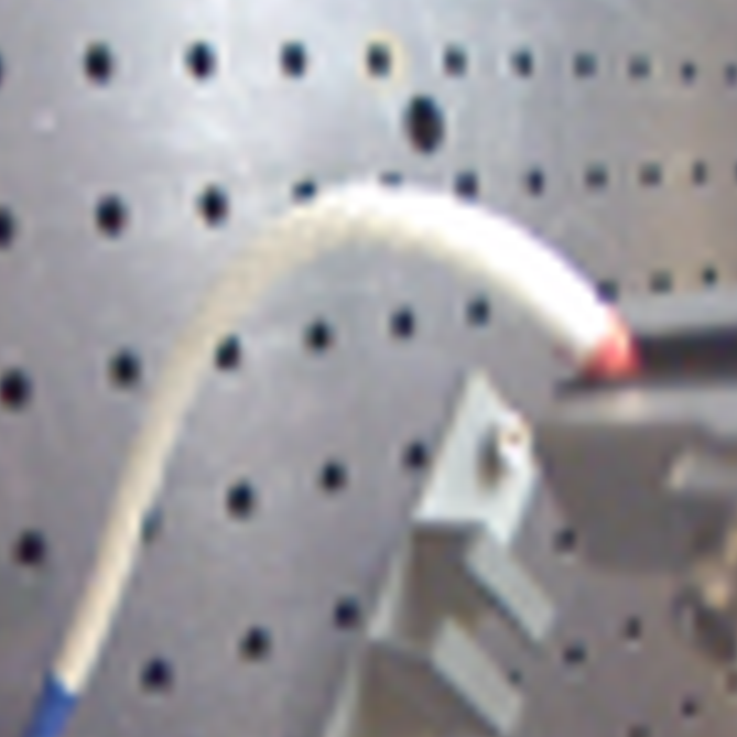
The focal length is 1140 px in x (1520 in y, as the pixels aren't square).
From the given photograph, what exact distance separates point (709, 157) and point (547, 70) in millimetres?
72

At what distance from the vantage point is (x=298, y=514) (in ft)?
0.822

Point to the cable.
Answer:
[222,298]

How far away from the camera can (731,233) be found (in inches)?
13.63

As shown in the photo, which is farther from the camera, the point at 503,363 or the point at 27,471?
the point at 503,363

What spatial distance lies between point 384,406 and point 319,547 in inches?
1.18

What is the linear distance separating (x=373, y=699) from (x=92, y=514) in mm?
75

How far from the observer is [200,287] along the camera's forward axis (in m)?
0.238

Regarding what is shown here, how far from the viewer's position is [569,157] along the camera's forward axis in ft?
0.996

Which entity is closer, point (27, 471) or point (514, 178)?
point (27, 471)

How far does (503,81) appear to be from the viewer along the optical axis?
29.1cm

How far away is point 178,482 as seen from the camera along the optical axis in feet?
0.766

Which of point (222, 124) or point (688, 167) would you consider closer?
point (222, 124)

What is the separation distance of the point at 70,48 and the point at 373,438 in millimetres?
96

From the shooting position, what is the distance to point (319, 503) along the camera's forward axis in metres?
0.254

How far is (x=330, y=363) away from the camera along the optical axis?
0.842 feet

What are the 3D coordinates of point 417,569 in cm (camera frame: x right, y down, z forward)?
(1.1, 3.5, 26.3)

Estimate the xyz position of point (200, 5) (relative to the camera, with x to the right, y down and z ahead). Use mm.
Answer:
(-36, -59, 240)

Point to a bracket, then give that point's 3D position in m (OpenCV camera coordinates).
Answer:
(460, 612), at (0.021, 0.042, 0.257)
